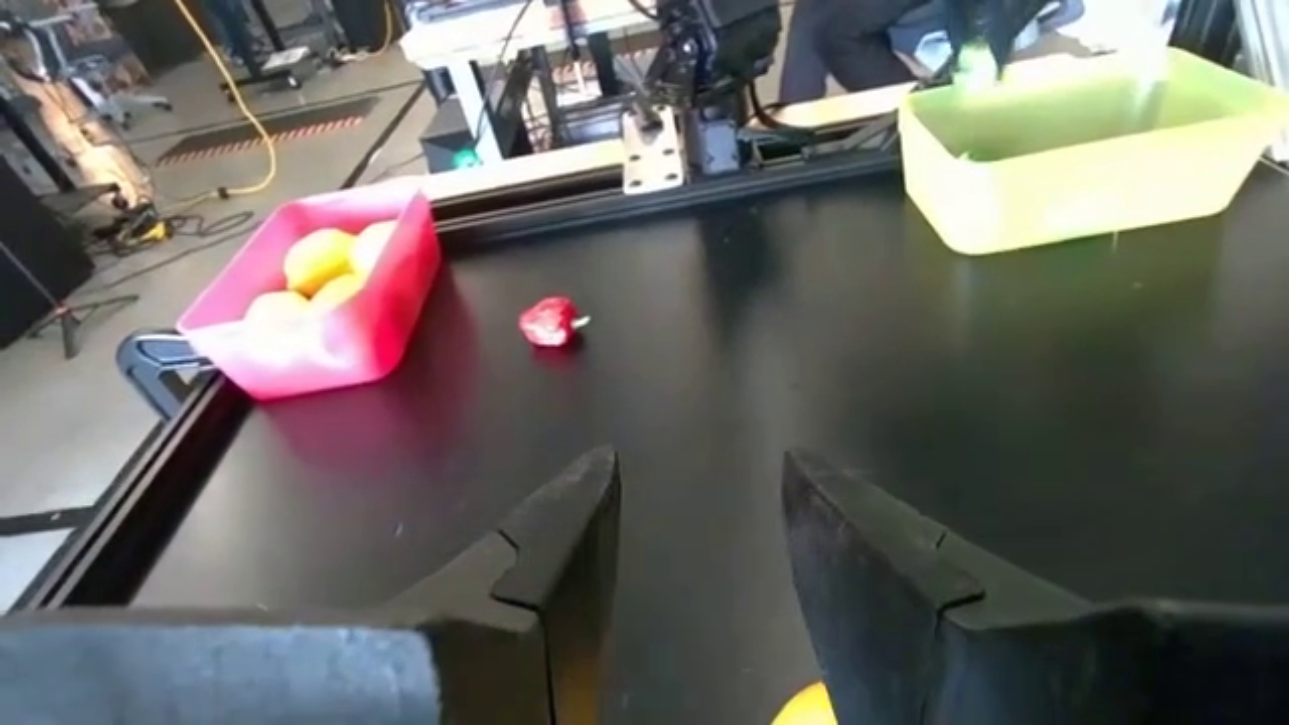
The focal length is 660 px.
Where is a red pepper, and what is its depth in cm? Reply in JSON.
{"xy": [552, 321], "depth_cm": 41.9}
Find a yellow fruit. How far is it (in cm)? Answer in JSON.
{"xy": [315, 262], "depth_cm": 48.9}
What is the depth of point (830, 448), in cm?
32.1
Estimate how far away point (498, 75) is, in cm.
171.1
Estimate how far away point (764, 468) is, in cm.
32.0
